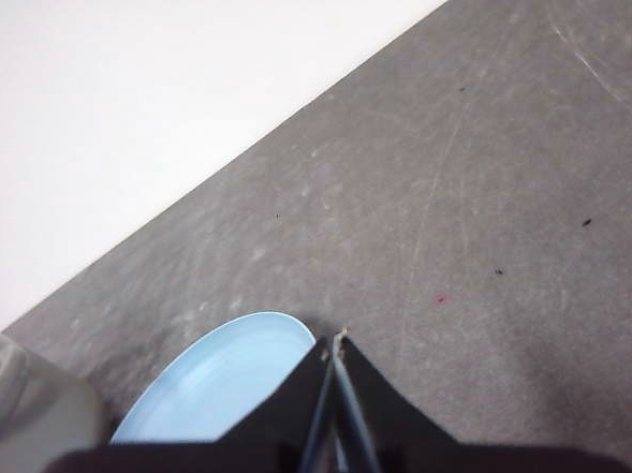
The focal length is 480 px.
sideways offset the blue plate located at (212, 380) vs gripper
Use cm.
Roughly 9.1 centimetres left.
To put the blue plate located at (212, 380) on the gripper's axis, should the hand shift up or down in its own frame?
Shift down.
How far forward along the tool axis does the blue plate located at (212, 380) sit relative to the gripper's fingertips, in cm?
Looks like 19.4 centimetres.
